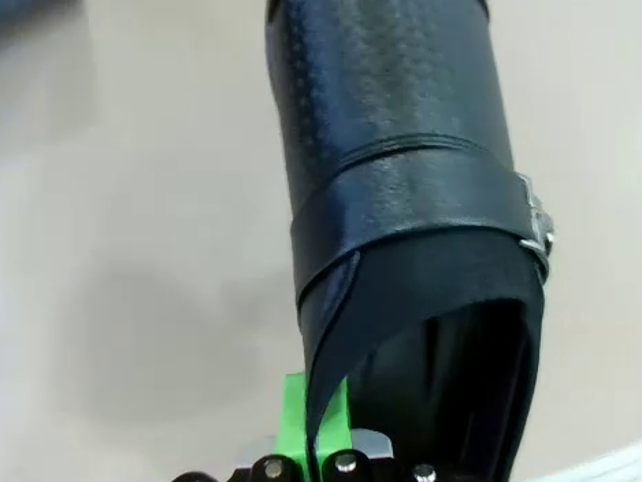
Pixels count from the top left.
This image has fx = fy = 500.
Pixel (431, 149) lies at roughly 0.117 m from the camera.
Of pixel (523, 274) and pixel (268, 195), the one with the larger depth is pixel (268, 195).
The camera depth at pixel (433, 306) is 0.105 m.
Pixel (219, 197) lies at roughly 0.283 m from the camera.
Relative to the camera, pixel (153, 325) sits at a depth of 0.293 m.
The distance of pixel (594, 39) from pixel (433, 306) is about 0.278 m.
The distance from the camera to pixel (594, 39) comes out to 0.278 m.
